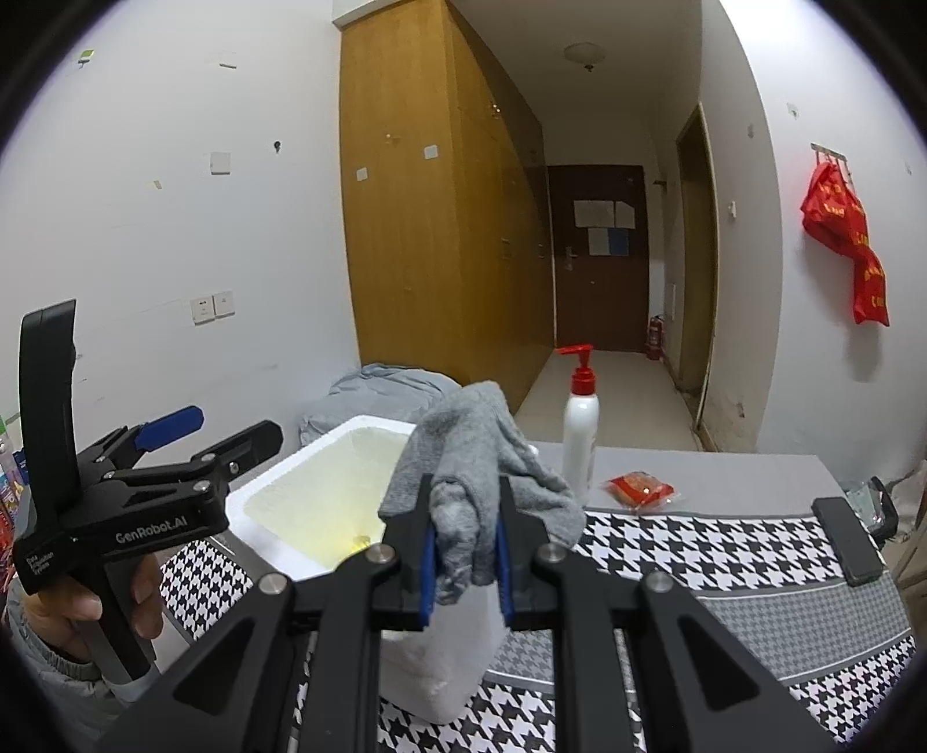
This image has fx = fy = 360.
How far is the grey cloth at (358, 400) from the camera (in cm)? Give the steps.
Actual span: about 64.9 cm
Opposite edges: (305, 412), (453, 380)
Apparent span = sqrt((453 - 305)^2 + (412 - 380)^2) = 151 px
Distance = focal length * actual span / apparent span = 360 * 64.9 / 151 = 154.7 cm
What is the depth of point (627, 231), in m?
3.121
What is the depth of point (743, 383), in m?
1.234
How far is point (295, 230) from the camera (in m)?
1.231
